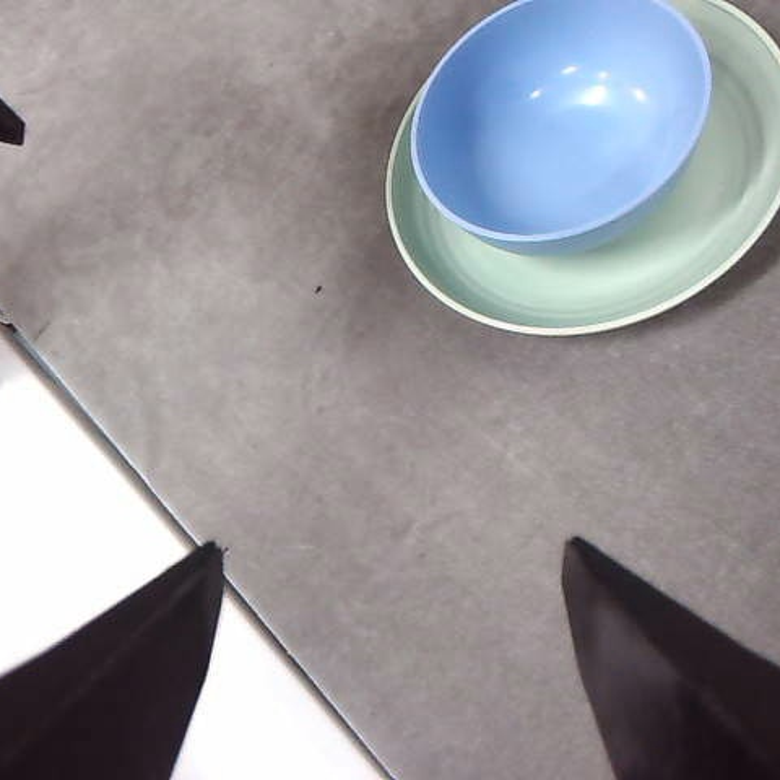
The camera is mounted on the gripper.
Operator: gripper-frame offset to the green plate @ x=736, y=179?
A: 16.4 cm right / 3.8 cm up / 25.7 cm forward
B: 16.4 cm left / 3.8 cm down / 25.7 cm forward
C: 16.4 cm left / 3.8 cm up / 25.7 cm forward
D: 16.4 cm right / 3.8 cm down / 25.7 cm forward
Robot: A
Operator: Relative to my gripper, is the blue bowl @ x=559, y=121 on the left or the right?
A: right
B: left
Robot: A
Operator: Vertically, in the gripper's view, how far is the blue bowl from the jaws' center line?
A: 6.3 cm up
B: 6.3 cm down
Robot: A
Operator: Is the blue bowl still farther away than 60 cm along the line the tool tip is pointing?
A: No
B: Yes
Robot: A
